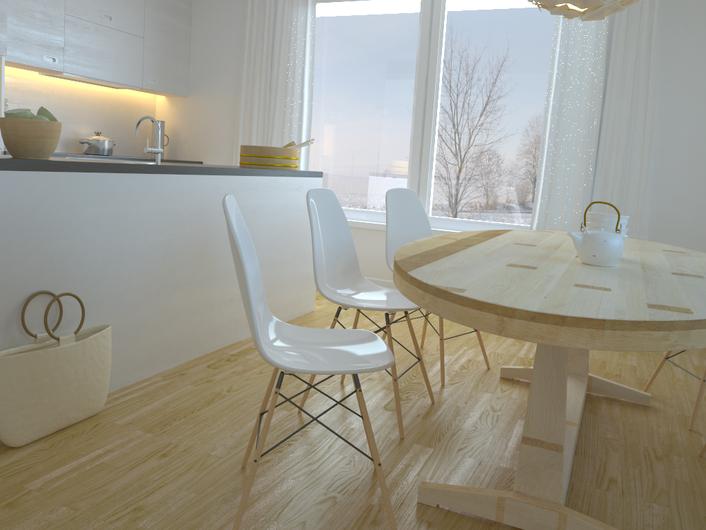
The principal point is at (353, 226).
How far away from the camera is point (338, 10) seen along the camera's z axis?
5.19 m

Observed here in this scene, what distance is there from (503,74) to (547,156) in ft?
2.46

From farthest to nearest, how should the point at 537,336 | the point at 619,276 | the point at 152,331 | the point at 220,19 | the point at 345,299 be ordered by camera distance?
the point at 220,19 → the point at 152,331 → the point at 345,299 → the point at 619,276 → the point at 537,336

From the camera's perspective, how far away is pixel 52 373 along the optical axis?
208 cm

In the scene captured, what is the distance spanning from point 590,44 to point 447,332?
224 centimetres

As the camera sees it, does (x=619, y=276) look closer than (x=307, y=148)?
Yes

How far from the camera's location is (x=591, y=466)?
2.16 metres

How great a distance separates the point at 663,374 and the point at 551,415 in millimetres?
1937

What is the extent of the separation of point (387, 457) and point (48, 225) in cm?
145

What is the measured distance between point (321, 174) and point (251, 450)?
7.45 ft

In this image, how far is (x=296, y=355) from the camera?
176 cm

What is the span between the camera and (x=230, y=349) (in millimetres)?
3213

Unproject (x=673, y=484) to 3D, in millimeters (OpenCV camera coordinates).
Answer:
(1087, 874, 2072)

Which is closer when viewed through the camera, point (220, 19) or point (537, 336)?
point (537, 336)

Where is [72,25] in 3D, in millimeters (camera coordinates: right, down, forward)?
(-2085, -1487, 4529)

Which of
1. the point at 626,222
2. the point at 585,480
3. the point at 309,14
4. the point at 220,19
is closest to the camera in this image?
the point at 585,480

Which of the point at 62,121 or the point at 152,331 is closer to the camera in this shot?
the point at 152,331

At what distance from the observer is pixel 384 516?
176 cm

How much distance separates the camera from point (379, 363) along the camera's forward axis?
1656mm

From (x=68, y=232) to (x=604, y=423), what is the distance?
2.28 metres

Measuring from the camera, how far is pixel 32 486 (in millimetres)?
1803

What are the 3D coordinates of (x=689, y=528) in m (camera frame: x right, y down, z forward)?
(1.00, 0.89, 1.81)

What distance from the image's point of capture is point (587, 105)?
425 cm
